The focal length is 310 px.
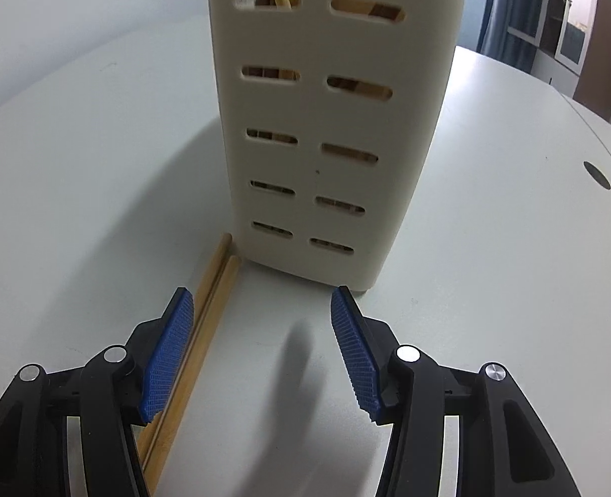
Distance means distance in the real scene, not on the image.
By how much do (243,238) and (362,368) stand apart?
7.7 centimetres

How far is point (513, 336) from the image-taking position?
0.440 ft

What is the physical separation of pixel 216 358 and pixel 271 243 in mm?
55

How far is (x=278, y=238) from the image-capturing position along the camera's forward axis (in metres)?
0.125

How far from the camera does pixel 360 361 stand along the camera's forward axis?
0.086 m

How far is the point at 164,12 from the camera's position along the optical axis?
2.134 ft

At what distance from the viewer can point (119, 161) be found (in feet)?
0.657

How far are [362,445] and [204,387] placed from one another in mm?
68

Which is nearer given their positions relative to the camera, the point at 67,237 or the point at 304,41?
the point at 304,41

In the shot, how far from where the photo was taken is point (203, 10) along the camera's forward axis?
2.615ft

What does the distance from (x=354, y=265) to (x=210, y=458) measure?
97mm

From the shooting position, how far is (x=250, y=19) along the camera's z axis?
60mm

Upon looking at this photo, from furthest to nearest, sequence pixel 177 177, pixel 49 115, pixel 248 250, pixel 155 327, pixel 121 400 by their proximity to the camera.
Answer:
pixel 49 115 → pixel 177 177 → pixel 248 250 → pixel 155 327 → pixel 121 400

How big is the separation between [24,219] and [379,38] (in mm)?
247

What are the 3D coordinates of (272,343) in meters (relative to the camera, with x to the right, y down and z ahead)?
(-0.013, 0.041, 0.129)

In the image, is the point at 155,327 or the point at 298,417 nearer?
the point at 155,327

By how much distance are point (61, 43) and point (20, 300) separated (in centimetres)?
67.6

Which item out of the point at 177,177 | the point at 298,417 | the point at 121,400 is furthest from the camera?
the point at 177,177

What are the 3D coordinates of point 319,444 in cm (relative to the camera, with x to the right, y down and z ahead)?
(0.8, 7.8, 10.4)

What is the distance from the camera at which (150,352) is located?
0.075 metres

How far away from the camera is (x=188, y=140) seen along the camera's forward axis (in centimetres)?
21.7

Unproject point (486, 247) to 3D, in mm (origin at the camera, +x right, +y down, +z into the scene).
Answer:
(115, 2, 171)

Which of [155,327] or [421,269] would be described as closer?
[155,327]
